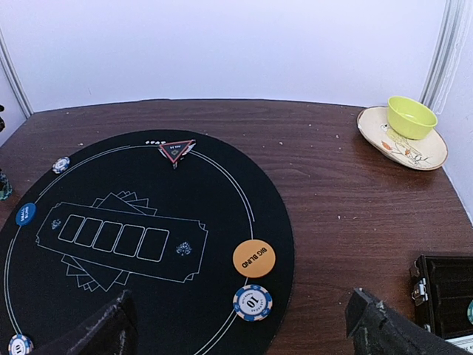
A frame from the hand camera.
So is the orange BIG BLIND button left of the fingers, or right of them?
Right.
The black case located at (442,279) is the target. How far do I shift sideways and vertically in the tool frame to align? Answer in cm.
Right 23.6 cm, down 10.9 cm.
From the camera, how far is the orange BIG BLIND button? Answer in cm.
27.7 cm.
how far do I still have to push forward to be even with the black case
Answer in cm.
8.3 cm.
